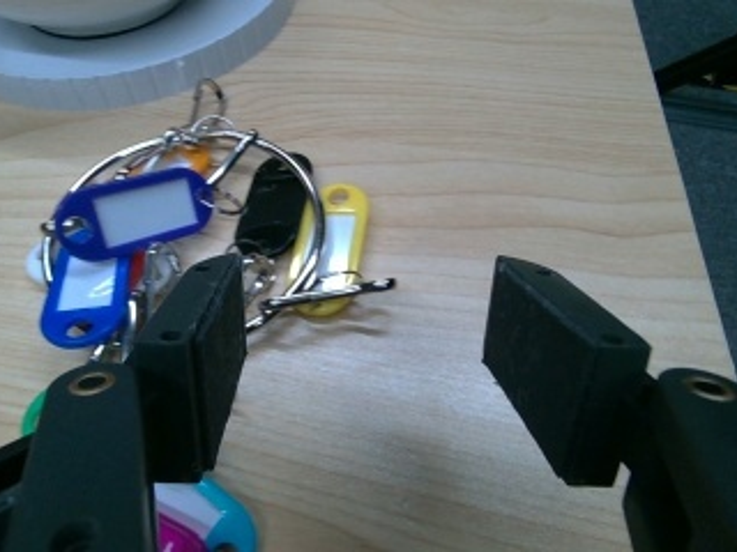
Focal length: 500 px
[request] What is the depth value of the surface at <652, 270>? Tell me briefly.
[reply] Maybe 0.163m.
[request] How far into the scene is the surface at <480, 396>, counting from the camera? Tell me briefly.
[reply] About 0.138m from the camera.
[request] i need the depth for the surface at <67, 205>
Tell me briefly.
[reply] 0.132m, roughly.
